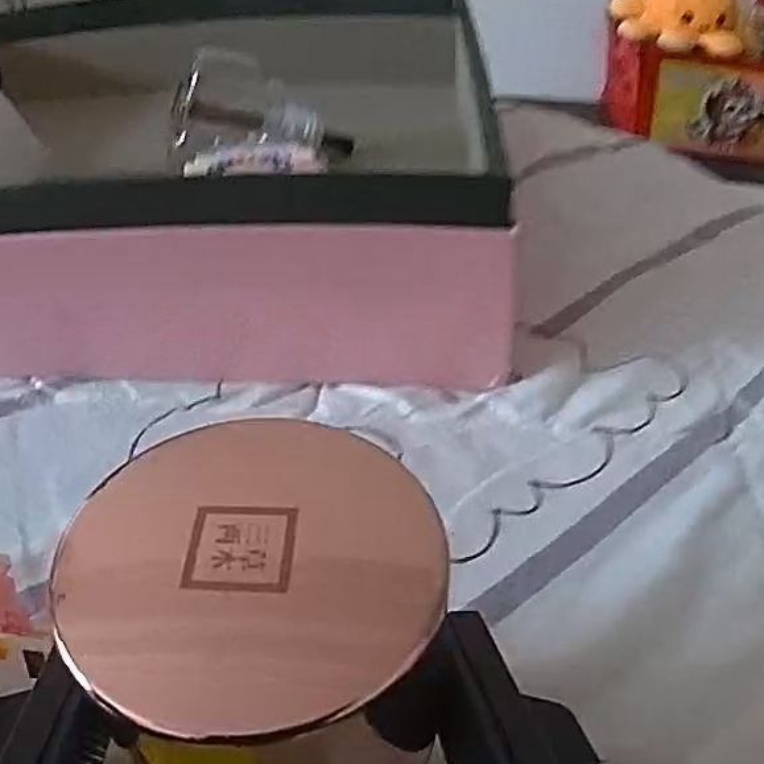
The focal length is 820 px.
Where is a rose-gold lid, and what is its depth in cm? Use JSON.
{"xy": [254, 579], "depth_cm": 9.5}
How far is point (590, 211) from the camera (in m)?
0.262
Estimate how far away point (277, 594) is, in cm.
9.3
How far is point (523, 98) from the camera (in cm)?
118.0
